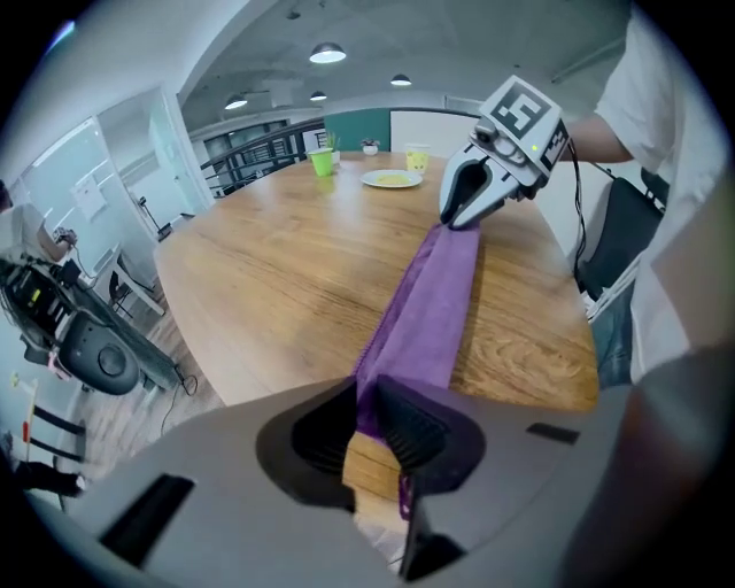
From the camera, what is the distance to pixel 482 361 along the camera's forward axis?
0.123m

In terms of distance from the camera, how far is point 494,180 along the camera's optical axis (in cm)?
15.9

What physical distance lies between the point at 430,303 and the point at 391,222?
0.545ft

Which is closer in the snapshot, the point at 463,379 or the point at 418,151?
the point at 463,379

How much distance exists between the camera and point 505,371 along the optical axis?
0.115 metres

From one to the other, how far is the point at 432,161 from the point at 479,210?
1.953 ft

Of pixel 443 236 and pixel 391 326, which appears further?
pixel 443 236

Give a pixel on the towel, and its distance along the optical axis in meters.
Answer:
(432, 304), 0.150 meters

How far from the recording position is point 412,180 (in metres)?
0.379

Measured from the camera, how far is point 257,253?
0.235 m

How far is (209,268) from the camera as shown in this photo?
8.84 inches

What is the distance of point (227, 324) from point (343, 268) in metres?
0.146

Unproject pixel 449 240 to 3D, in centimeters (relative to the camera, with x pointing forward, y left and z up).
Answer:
(20.3, -10.7, 6.6)

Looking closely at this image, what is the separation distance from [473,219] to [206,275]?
0.398 meters

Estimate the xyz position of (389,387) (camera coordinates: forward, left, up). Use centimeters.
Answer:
(8.9, -1.3, -5.4)

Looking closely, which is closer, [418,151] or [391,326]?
[391,326]

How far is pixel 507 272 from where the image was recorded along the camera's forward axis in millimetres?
184

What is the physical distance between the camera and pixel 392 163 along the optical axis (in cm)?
53.9
